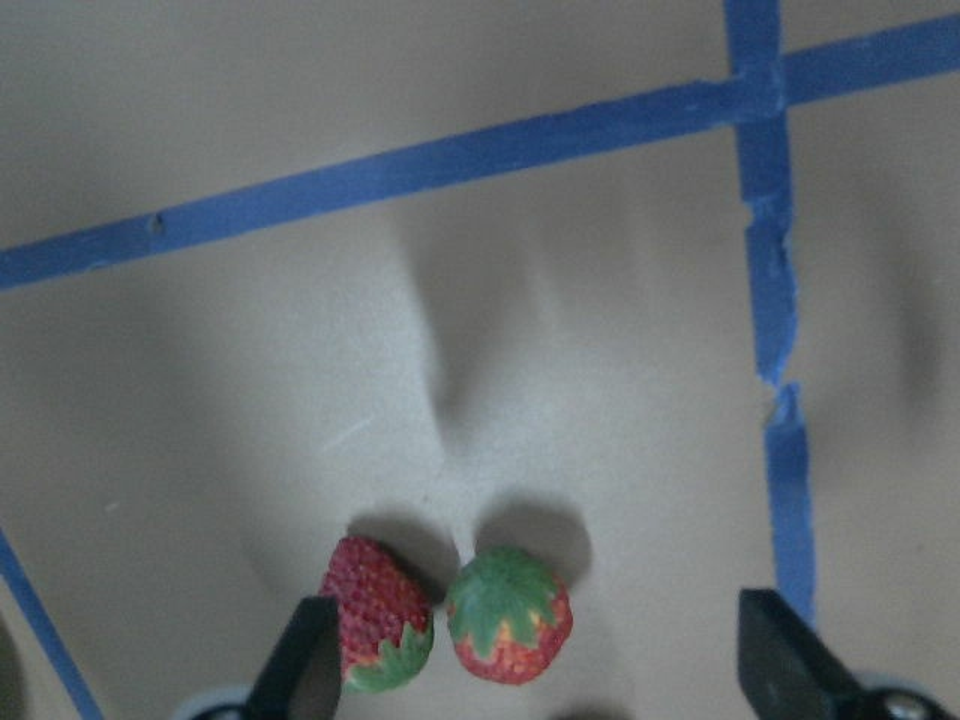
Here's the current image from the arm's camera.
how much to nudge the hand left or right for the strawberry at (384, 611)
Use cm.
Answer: Left by 4 cm
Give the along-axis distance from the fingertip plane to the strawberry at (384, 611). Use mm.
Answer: About 14 mm
